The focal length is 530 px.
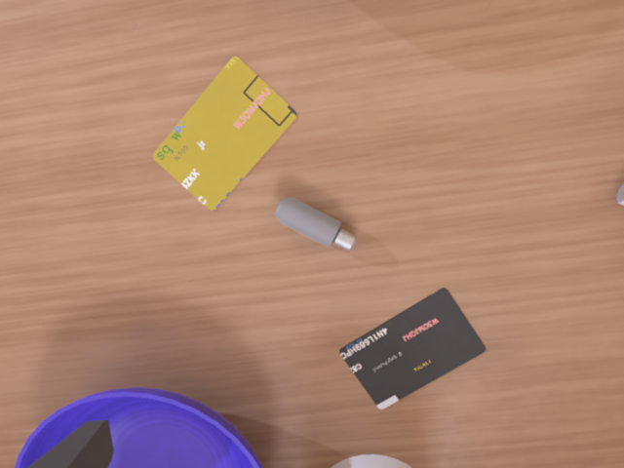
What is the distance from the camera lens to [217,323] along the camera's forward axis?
0.37 m

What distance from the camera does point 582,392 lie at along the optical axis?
35.7cm

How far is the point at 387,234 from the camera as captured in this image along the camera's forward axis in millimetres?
346

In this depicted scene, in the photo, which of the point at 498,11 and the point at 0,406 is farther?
the point at 0,406

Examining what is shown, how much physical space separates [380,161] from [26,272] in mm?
258

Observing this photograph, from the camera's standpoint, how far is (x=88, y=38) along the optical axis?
0.34 metres

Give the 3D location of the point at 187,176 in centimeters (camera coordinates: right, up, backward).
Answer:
(-8.2, 3.7, -34.9)

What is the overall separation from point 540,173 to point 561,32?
0.271 feet

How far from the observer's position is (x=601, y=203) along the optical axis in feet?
1.08

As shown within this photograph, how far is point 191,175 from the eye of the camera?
0.35 metres

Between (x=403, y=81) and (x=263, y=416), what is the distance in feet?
0.82

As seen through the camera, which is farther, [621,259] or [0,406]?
[0,406]

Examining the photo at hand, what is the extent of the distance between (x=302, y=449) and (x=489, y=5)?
322 millimetres

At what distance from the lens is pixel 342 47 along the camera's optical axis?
1.059 feet

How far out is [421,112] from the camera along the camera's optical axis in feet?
1.07

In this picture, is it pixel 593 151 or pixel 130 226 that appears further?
pixel 130 226

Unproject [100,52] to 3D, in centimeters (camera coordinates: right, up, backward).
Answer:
(-13.4, 11.5, -33.7)
